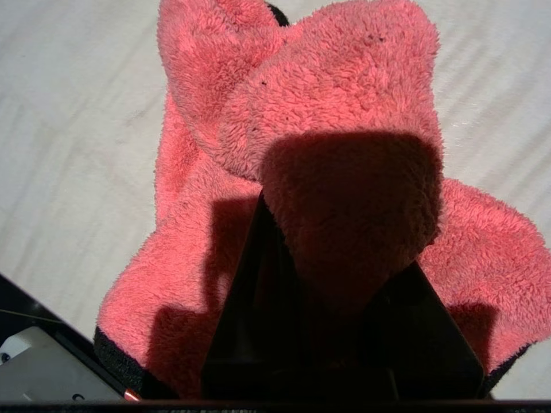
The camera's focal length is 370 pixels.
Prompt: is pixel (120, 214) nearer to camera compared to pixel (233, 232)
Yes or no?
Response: no

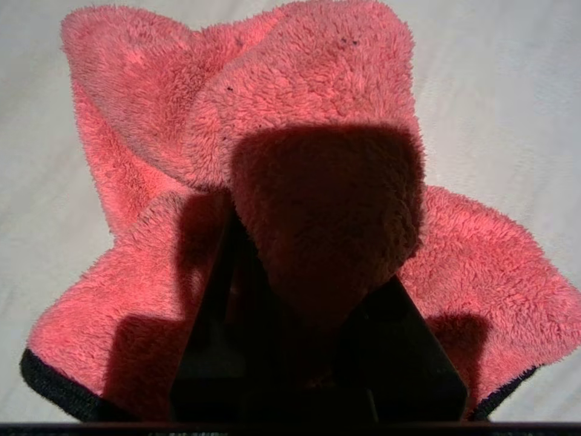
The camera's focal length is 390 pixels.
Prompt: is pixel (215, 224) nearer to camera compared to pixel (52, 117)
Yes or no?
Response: yes

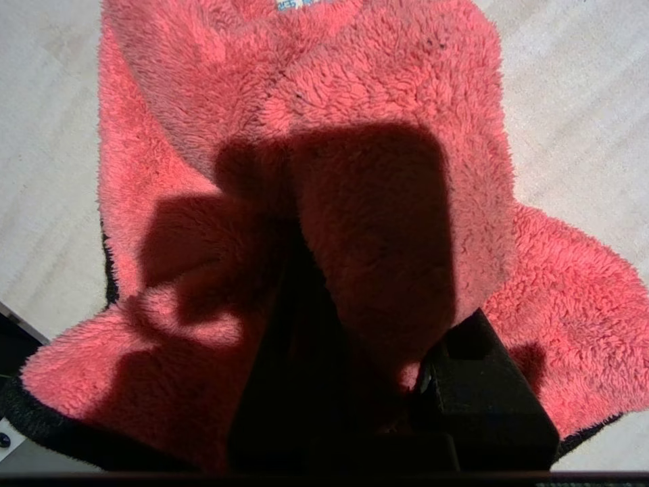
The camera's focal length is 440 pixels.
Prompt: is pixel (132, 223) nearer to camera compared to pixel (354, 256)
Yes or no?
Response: no

